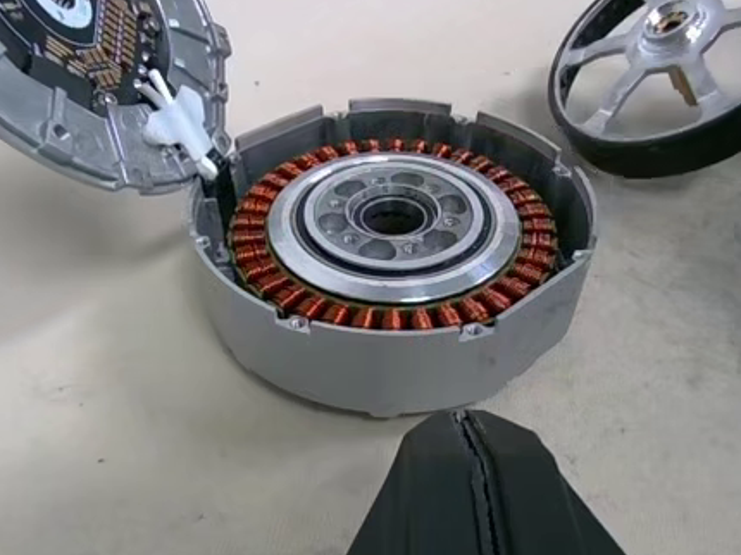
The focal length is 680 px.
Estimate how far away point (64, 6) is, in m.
0.144
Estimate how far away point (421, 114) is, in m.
0.188
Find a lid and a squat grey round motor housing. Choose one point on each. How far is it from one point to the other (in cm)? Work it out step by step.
Lid: at (64, 50), depth ≈ 14.1 cm
Squat grey round motor housing: at (374, 373), depth ≈ 13.4 cm
Difference in the image plane ≈ 9.4 cm
Depth difference = 14.1 − 13.4 = 0.7 cm
Distance = √(difference in the image plane² + depth difference²) = √(9.4² + 0.7²) = 9.4 cm
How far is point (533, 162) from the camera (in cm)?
17.7
